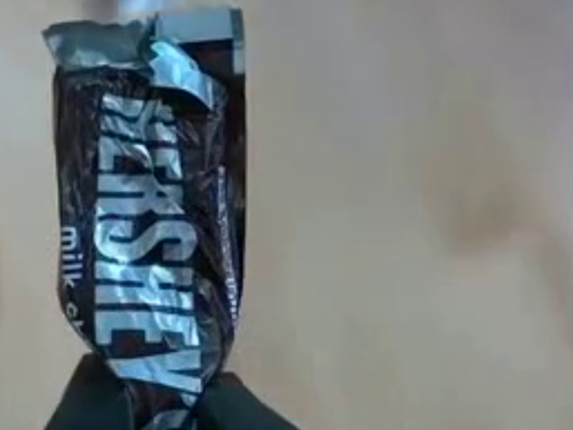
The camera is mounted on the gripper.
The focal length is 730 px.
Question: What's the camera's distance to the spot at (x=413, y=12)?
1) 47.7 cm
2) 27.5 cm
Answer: 2)

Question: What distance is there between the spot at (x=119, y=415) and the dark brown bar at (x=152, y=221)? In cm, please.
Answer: 2.9 cm

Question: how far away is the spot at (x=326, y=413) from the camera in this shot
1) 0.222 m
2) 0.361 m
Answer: 1)

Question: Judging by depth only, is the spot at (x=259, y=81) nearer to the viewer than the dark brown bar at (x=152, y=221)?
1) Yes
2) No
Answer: 2)

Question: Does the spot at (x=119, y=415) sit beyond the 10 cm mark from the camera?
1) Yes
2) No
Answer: 2)

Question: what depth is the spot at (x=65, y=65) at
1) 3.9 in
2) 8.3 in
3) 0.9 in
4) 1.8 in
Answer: 1)

